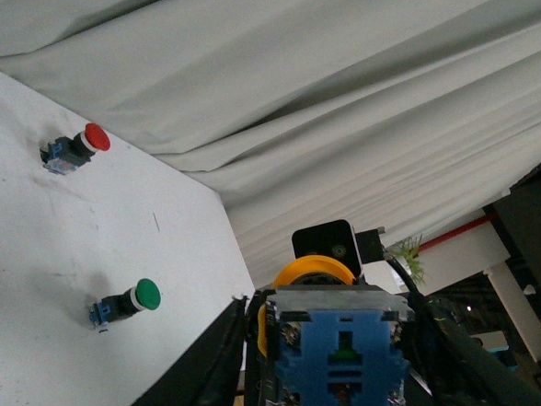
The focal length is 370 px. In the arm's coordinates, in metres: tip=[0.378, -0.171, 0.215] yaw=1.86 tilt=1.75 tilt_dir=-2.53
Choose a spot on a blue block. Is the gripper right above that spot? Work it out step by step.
Blue block: at (340, 365)
Spot straight below the gripper: (327, 300)
Gap right in the picture: about 0.011 m
Gap up in the picture: about -0.016 m
Picture right, in the arm's axes = (cos(yaw), sin(yaw)) = (cos(1.86), sin(1.86)) = (-0.285, 0.958)
Picture up, in the arm's axes = (-sin(yaw), cos(yaw)) = (-0.958, -0.285)
Move = gap right * picture right + gap up * picture up = 0.011 * (-0.285, 0.958) + (-0.016) * (-0.958, -0.285) = (0.012, 0.015) m
Target = tip + move = (0.378, -0.171) + (0.012, 0.015) = (0.390, -0.156) m
Distance to move = sqrt(0.012^2 + 0.015^2) = 0.019 m
Lined up (within 0.02 m)? 0.019 < 0.02, so yes
